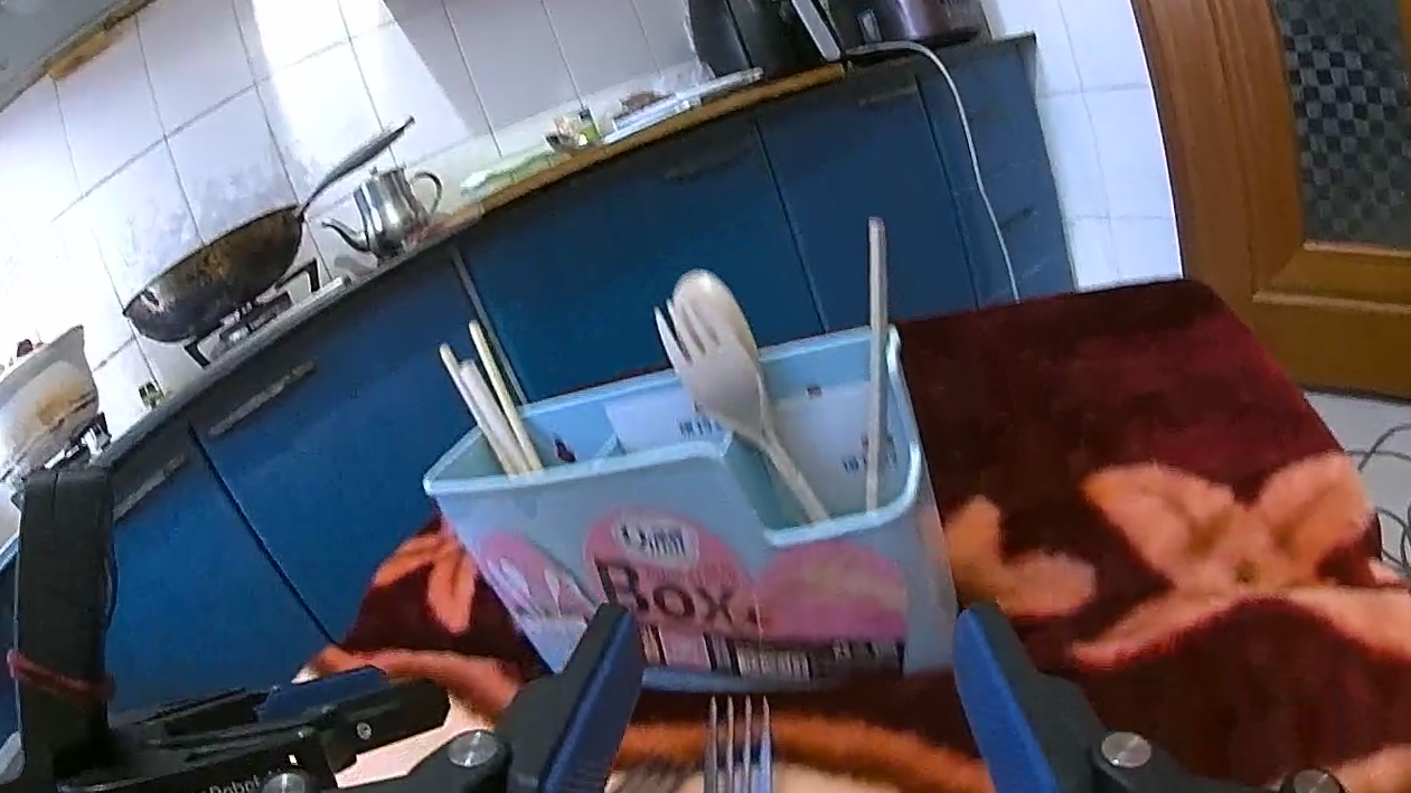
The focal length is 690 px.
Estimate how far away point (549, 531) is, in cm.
23.3
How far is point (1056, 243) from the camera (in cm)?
146.9
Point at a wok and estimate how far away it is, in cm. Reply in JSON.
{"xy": [242, 263], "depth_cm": 66.0}
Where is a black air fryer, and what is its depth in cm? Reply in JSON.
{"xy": [751, 11], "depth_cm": 107.6}
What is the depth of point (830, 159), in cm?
102.4
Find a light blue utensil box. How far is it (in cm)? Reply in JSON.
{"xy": [652, 511], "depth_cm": 21.4}
